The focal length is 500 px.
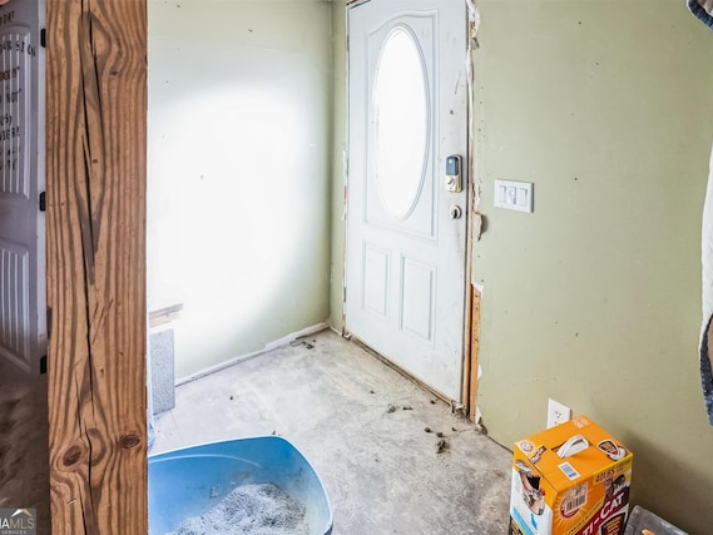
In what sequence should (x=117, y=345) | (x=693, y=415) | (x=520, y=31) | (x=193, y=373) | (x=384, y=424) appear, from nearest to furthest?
1. (x=117, y=345)
2. (x=693, y=415)
3. (x=520, y=31)
4. (x=384, y=424)
5. (x=193, y=373)

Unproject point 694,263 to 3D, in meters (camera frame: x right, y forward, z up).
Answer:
(0.96, 1.41, 0.01)

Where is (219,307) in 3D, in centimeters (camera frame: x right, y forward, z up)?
(-75, 275, -22)

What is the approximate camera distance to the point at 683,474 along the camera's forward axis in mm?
1495

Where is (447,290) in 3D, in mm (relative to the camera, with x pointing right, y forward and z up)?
(435, 2372, -108)

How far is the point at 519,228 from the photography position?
1927 millimetres

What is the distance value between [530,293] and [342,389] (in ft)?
3.73

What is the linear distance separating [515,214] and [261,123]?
1525 mm

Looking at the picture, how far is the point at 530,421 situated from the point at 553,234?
2.46 feet

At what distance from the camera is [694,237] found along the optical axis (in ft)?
4.61

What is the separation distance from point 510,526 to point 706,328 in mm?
835

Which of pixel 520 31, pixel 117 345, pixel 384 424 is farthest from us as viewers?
pixel 384 424

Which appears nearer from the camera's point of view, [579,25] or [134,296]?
[134,296]

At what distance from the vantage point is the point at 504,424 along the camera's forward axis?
2095 mm

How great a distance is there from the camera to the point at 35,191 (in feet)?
3.82

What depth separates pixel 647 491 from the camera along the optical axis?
1.60 meters

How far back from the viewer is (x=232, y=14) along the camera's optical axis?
8.35ft

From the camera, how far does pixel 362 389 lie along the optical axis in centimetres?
260

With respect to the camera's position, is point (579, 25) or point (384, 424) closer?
point (579, 25)

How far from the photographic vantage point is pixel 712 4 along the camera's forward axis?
1.21m

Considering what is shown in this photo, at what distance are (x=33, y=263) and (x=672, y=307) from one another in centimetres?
172

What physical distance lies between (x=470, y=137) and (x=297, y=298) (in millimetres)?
1515

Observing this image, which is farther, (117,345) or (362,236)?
(362,236)
